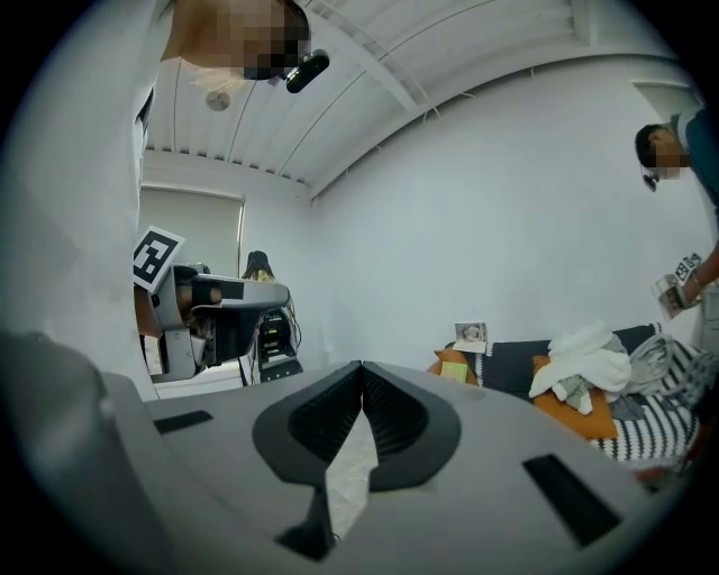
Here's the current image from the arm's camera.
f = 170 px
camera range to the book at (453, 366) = 35.7 inches
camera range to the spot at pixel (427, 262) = 52.0 inches
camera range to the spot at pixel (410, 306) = 55.5 inches
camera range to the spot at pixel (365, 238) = 70.1 inches
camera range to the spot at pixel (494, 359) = 34.9 inches
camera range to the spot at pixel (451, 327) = 46.1 inches
